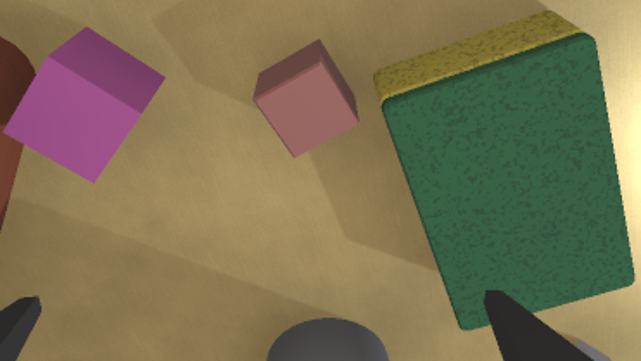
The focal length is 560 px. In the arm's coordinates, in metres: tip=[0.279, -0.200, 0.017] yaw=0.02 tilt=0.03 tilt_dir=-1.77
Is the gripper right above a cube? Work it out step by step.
Cube: at (306, 99)
Going straight down, the gripper lands at: (284, 116)
Error right in the image ≈ 0.008 m
Error up in the image ≈ 0.007 m
Image right, in the arm's axes = (cos(yaw), sin(yaw)) = (cos(0.02), sin(0.02)) = (1.000, 0.020)
Image up, in the arm's axes = (-sin(yaw), cos(yaw)) = (-0.020, 1.000)
Move = error right × image right + error up × image up = 0.008 × (1.000, 0.020) + 0.007 × (-0.020, 1.000) = (0.008, 0.007) m
Goal = tip + move = (0.279, -0.200) + (0.008, 0.007) = (0.287, -0.193) m
Distance to move = √(0.008² + 0.007²) = 0.011 m
Lined up (within 0.02 m)? 0.011 < 0.02, so yes
